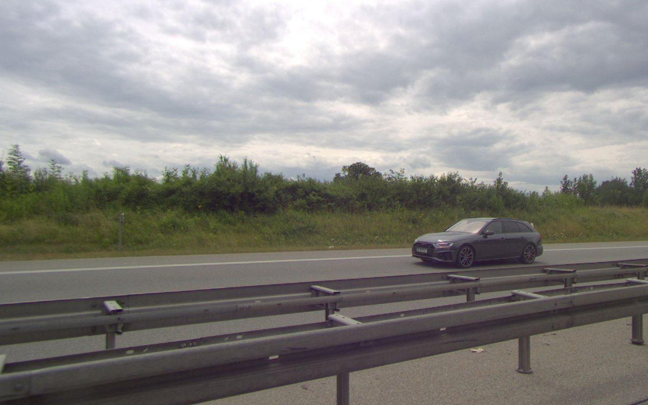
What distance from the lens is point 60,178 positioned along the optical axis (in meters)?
19.3

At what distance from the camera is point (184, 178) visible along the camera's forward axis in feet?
71.4

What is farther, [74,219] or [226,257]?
[74,219]

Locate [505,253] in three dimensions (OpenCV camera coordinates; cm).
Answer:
(566, 155, 1343)

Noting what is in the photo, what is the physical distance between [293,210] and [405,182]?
8939mm

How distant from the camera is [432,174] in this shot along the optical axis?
29.6 metres

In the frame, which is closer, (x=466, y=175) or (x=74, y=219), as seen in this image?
(x=74, y=219)

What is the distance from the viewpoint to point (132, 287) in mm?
8572

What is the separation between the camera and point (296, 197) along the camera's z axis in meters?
24.2

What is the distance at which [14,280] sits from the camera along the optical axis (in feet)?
29.7

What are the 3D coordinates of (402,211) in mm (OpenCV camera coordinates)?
(4635, 524, 25655)

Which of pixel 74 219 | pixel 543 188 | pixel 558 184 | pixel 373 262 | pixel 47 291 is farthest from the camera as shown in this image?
pixel 558 184

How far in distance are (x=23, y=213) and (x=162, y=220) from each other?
5157mm

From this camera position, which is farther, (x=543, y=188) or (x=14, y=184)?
(x=543, y=188)

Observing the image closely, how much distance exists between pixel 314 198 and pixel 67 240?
1182cm

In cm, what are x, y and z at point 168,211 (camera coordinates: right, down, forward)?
(-673, 38, 1956)

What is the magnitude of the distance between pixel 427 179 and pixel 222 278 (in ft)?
71.9

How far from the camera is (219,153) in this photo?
942 inches

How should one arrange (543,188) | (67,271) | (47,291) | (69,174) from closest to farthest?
(47,291)
(67,271)
(69,174)
(543,188)

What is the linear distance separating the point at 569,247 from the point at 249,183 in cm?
1464

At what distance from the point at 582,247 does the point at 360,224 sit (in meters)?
10.5

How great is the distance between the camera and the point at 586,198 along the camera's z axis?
136 feet

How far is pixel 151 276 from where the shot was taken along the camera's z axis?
986 cm
